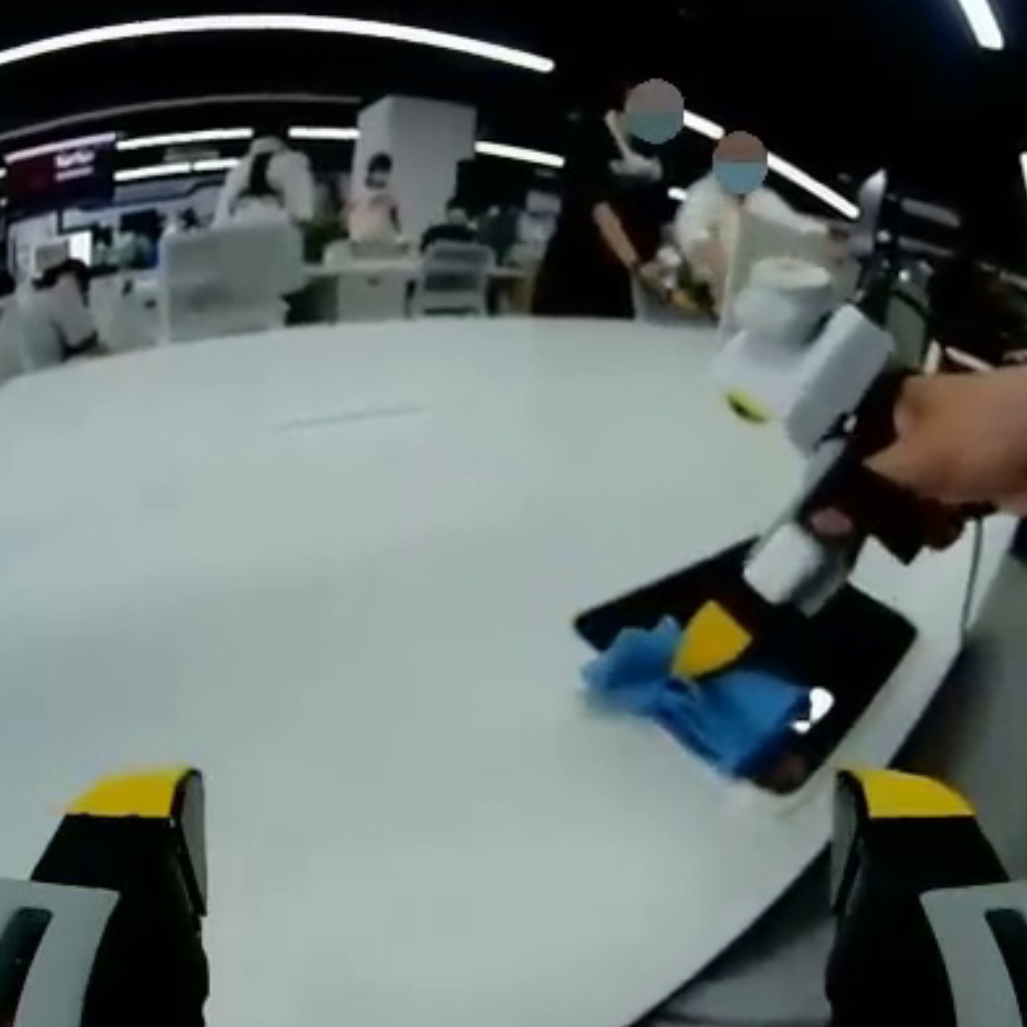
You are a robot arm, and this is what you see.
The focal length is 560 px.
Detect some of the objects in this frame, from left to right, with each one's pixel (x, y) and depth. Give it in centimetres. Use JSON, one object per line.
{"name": "white office chair", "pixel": [231, 279], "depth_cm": 169.9}
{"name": "white office chair", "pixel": [454, 276], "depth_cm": 314.6}
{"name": "blue cloth", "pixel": [737, 719], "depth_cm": 23.4}

